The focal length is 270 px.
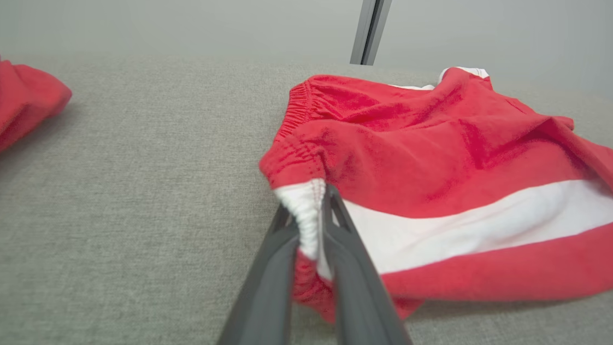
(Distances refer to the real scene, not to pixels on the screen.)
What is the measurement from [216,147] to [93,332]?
124 mm

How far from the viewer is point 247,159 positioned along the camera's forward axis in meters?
0.193

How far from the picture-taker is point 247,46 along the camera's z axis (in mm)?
630

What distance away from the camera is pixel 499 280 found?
0.133 m

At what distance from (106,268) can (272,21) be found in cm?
60.6

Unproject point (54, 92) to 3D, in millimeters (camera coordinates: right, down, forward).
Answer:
(-181, -58, 192)

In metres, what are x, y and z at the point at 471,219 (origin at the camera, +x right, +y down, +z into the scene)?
(0.099, 0.028, 0.154)

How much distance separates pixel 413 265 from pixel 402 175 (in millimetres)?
54

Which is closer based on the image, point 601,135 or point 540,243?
point 540,243

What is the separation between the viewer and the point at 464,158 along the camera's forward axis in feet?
0.622

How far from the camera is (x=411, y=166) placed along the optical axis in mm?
164

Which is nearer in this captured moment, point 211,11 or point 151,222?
point 151,222

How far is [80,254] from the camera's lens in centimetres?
13.5

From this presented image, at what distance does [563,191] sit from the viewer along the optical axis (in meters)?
0.173

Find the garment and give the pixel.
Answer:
[461,171]

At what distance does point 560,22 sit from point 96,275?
1011mm

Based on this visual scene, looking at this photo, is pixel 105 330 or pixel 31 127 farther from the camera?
pixel 31 127

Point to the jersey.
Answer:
[8, 105]

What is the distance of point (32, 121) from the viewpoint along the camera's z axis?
0.175 metres
